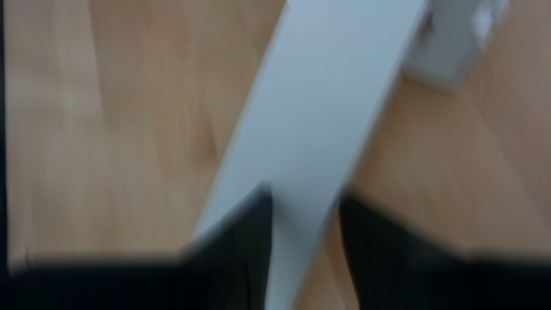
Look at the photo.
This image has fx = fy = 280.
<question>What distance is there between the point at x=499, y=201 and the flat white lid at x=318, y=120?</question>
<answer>Approximately 3.4 inches</answer>
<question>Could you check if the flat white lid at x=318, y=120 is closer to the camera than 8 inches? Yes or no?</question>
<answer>Yes</answer>
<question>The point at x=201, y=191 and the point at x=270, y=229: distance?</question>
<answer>Approximately 3.6 inches</answer>
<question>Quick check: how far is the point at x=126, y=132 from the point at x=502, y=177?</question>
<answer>Approximately 8.8 inches</answer>
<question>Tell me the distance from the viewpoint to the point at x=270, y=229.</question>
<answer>Approximately 3.5 inches</answer>
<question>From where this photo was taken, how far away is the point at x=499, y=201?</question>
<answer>Approximately 4.6 inches</answer>
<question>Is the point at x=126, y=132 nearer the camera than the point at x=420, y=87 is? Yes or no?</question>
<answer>No</answer>
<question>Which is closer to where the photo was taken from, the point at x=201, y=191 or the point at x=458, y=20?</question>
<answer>The point at x=458, y=20</answer>
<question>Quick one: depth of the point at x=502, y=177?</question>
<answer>Approximately 4.6 inches</answer>
